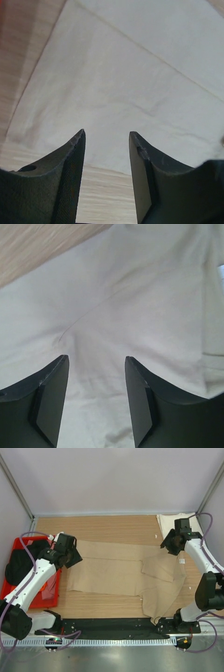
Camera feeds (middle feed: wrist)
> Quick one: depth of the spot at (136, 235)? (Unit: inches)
8.7 in.
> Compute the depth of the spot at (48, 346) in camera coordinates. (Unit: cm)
30.7 cm.
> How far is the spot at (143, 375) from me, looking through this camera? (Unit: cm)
10.2 cm.
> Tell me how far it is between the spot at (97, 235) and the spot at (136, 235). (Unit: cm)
4.5 cm.
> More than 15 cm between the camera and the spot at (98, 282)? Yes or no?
Yes.
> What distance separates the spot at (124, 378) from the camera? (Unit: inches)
11.5 in.
